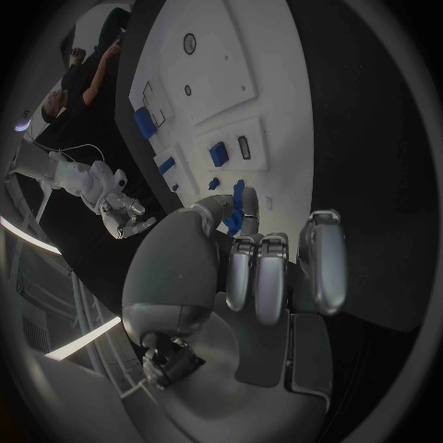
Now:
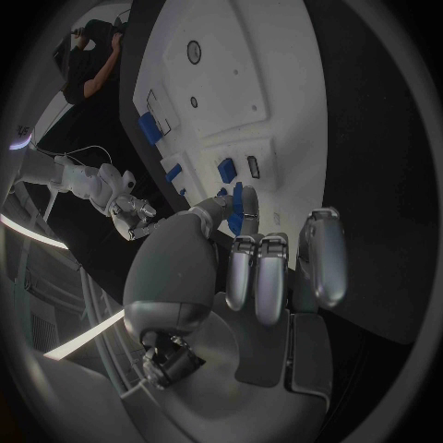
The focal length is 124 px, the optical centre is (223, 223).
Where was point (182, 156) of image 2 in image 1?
[175, 148]
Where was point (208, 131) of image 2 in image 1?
[200, 117]
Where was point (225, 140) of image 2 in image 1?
[217, 126]
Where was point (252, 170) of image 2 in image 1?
[243, 151]
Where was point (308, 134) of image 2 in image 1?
[294, 108]
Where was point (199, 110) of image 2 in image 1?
[193, 97]
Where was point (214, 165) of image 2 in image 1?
[206, 152]
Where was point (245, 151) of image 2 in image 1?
[235, 132]
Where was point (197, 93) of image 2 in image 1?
[190, 81]
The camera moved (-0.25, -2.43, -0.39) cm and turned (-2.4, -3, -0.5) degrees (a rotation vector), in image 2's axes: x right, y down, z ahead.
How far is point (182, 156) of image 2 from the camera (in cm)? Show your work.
Match in image 1: (175, 148)
Lens distortion: too large to triangulate
Depth ~ 22.1 cm
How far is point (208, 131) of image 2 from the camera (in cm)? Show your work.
Match in image 1: (200, 117)
Lens distortion: too large to triangulate
Depth ~ 14.0 cm
